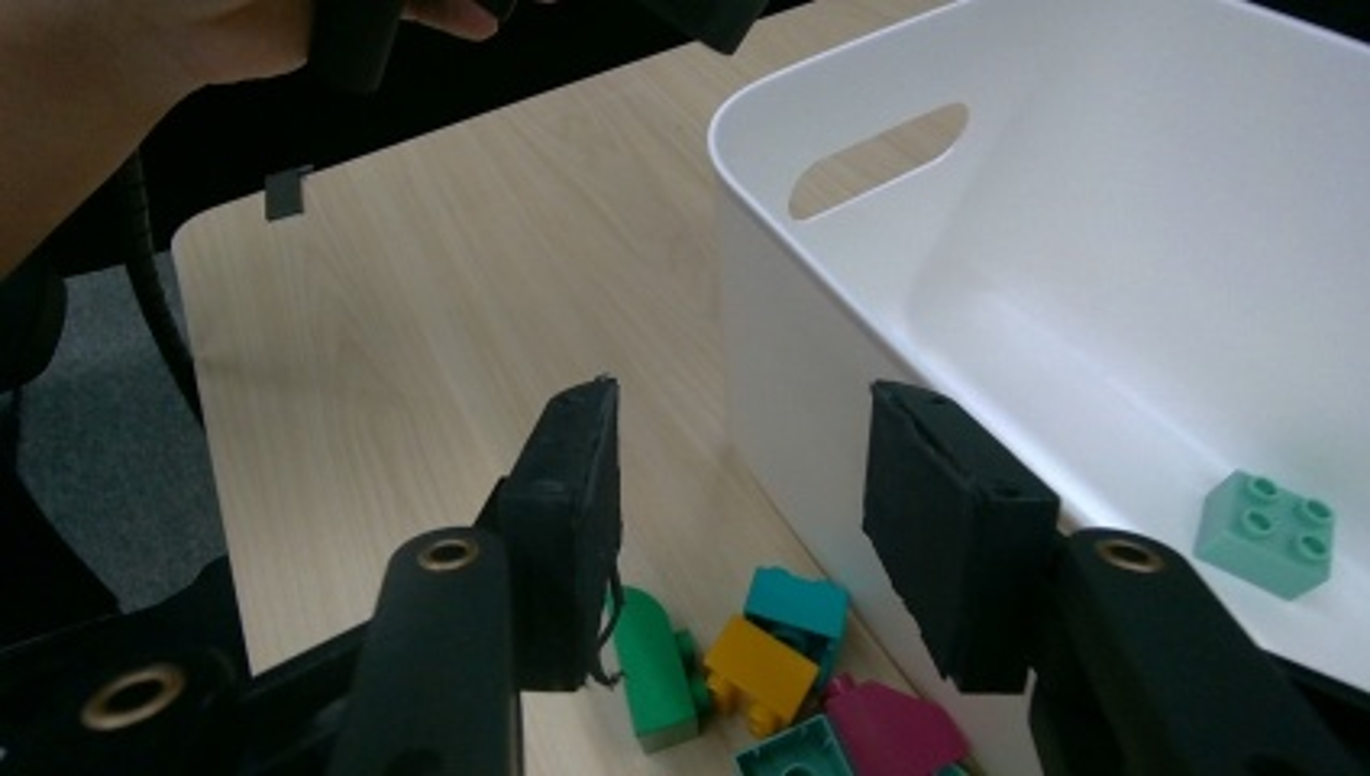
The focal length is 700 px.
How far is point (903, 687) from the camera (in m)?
0.240
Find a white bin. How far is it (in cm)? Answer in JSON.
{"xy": [1100, 276], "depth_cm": 29.2}
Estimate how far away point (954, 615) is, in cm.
7.0
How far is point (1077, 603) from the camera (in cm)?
6.1
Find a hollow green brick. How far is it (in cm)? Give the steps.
Pixel: (1268, 525)
Edges: (1250, 580), (1287, 494)
Size in the image = sqrt((1287 - 1250)^2 + (580 - 494)^2) = 94 px
True size ≈ 3.4 cm
Depth = focal length * true size / size in the image = 700 * 3.4 / 94 = 25.3 cm
